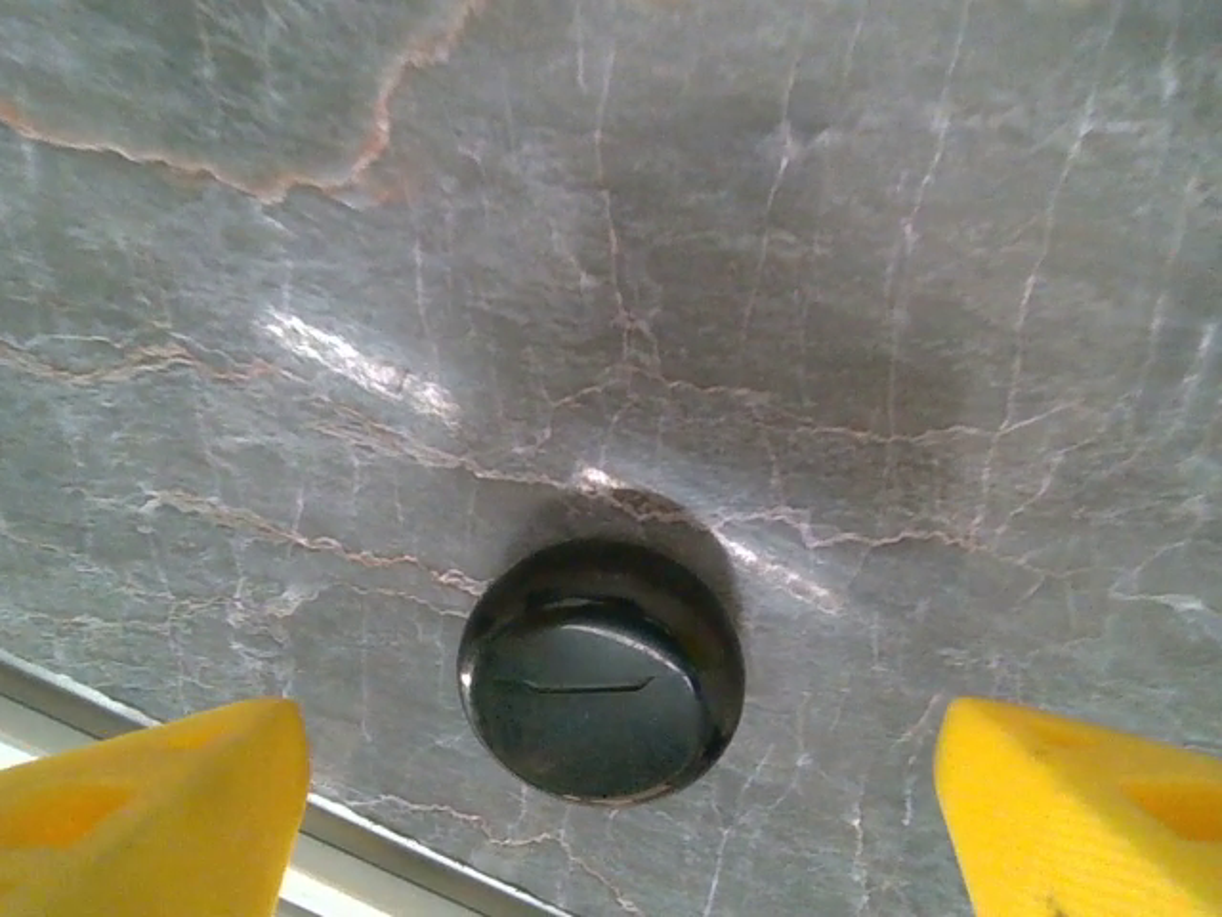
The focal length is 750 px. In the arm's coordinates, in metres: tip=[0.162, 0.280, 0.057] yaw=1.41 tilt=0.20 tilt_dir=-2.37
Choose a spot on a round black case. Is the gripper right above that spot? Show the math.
Round black case: at (602, 669)
Spot straight below the gripper: (646, 627)
Offset right in the picture ≈ -0.007 m
Offset up in the picture ≈ -0.007 m
Picture right, in the arm's axes = (cos(yaw), sin(yaw)) = (cos(1.41), sin(1.41)) = (0.160, 0.987)
Picture up, in the arm's axes = (-sin(yaw), cos(yaw)) = (-0.987, 0.160)
Move = offset right · picture right + offset up · picture up = -0.007 · (0.160, 0.987) + (-0.007) · (-0.987, 0.160) = (0.006, -0.008) m
Target = tip + move = (0.162, 0.280) + (0.006, -0.008) = (0.168, 0.272) m
Distance to move = √(0.006² + (-0.008)²) = 0.010 m
Lined up (within 0.02 m)? 0.010 < 0.02, so yes
